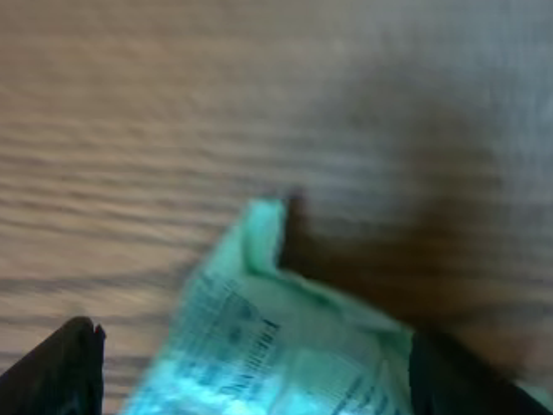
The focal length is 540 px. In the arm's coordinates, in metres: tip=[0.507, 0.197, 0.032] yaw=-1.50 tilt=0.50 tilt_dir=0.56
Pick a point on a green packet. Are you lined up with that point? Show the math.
Green packet: at (278, 377)
Going straight down, the gripper lands at: (281, 333)
Error right in the image ≈ -0.001 m
Error up in the image ≈ -0.008 m
Image right, in the arm's axes = (cos(yaw), sin(yaw)) = (cos(-1.50), sin(-1.50)) = (0.071, -0.997)
Image up, in the arm's axes = (-sin(yaw), cos(yaw)) = (0.997, 0.071)
Move = error right · image right + error up · image up = -0.001 · (0.071, -0.997) + (-0.008) · (0.997, 0.071) = (-0.008, 0.000) m
Target = tip + move = (0.507, 0.197) + (-0.008, 0.000) = (0.499, 0.197) m
Distance to move = √((-0.008)² + 0.000²) = 0.008 m
Lined up (within 0.02 m)? 0.008 < 0.02, so yes
